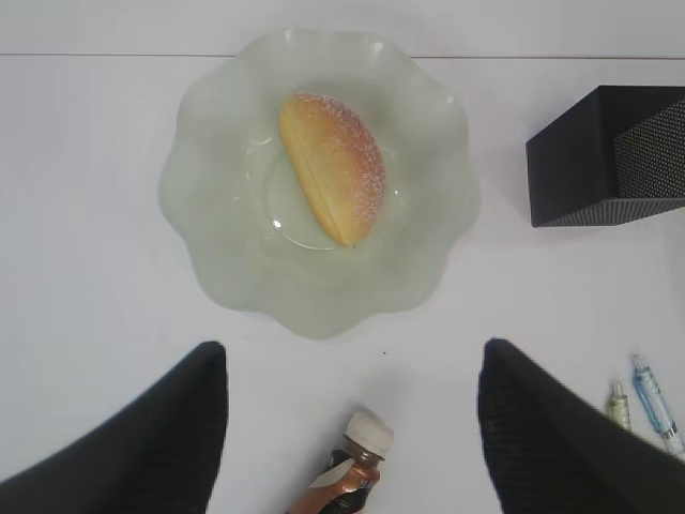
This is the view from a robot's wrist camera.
- The gripper should back off from the plate at pixel <214, 257>; which way should it move sideways?
- Right.
- Would the fingertips overshoot the level of the bread were the gripper moved 60 cm forward along its axis?
- Yes.
- If the gripper moves right, does it get farther from the bread?
- Yes.
- Would the fingertips go beyond being level with the plate at pixel <214, 257> if the gripper moved 30 cm the way it points?
- Yes.
- If someone slid the bread over to the plate at pixel <214, 257>, would it travel up or down in the frame?
- Down.
